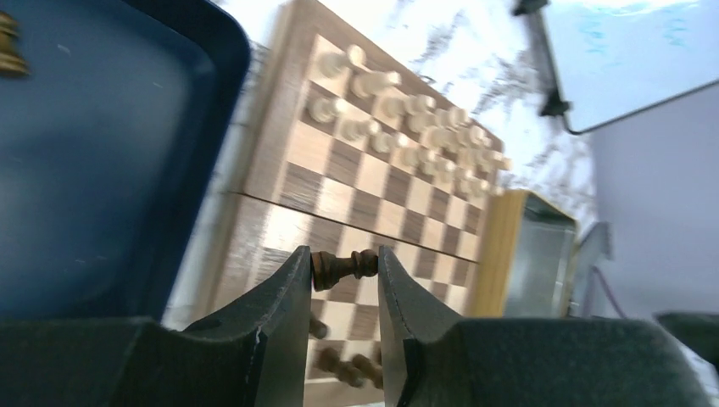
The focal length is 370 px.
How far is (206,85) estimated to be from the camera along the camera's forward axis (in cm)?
23.0

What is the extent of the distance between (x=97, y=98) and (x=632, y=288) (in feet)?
3.18

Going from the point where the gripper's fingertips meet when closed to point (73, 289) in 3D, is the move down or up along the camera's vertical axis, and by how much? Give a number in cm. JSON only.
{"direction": "down", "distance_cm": 2.5}

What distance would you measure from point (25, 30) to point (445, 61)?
1.098 feet

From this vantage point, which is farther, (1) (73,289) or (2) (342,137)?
(2) (342,137)

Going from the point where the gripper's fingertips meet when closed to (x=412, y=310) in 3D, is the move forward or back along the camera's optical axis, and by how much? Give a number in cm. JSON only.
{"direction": "back", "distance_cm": 6.8}

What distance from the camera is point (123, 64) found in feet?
0.66

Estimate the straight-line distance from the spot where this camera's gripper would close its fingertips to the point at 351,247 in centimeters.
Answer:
13.9

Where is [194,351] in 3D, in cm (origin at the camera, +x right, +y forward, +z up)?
(-2.0, 4.4, -1.7)

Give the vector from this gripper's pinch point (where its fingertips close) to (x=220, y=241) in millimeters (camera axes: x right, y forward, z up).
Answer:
(-83, 82, -2)

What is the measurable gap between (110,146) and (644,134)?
79.7 cm

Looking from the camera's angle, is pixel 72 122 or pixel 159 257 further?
pixel 159 257

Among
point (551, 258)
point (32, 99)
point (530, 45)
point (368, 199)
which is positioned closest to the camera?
point (32, 99)

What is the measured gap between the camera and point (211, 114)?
22.6cm

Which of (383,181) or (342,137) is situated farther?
(383,181)

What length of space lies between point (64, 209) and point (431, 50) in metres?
0.33

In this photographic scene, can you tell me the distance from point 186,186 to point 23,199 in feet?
0.24

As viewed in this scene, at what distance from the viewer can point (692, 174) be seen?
63.3 cm

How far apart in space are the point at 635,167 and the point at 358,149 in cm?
65.9

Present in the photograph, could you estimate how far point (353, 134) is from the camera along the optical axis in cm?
27.1

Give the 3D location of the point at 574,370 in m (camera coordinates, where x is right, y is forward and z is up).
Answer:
(0.018, 0.031, -0.014)

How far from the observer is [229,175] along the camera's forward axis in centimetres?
24.4

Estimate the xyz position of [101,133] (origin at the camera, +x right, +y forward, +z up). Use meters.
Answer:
(-0.142, 0.197, 0.040)

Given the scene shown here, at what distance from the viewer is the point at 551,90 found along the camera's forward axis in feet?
1.83

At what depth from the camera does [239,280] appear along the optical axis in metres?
0.23

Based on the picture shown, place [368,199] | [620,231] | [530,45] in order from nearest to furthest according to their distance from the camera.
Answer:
[368,199]
[530,45]
[620,231]

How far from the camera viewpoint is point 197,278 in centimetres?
23.7
